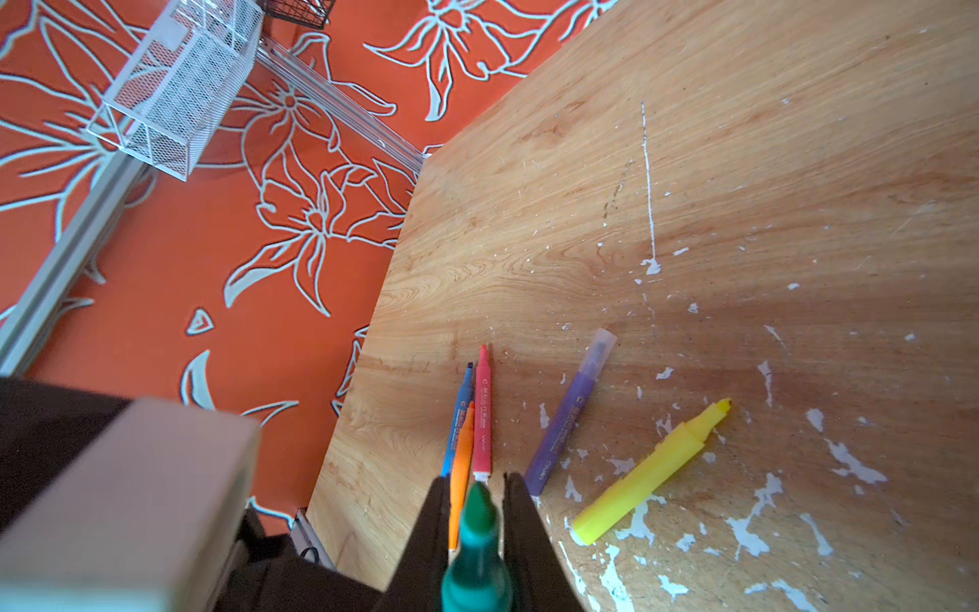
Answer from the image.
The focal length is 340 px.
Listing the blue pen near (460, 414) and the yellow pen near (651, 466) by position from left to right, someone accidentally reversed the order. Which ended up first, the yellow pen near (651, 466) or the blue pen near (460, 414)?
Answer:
The yellow pen
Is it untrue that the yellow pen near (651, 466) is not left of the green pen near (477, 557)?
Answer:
No
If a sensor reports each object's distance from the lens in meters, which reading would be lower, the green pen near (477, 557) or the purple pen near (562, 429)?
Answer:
The green pen
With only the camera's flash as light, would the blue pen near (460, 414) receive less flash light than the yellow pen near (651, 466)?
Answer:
Yes
